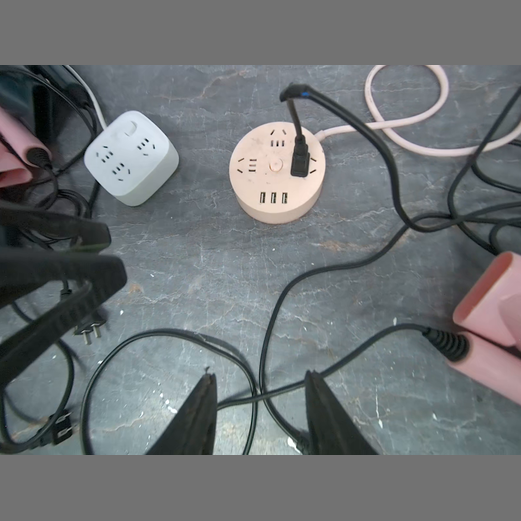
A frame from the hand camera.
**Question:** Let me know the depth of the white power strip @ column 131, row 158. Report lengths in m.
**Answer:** 0.270

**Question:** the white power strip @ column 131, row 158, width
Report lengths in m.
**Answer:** 0.097

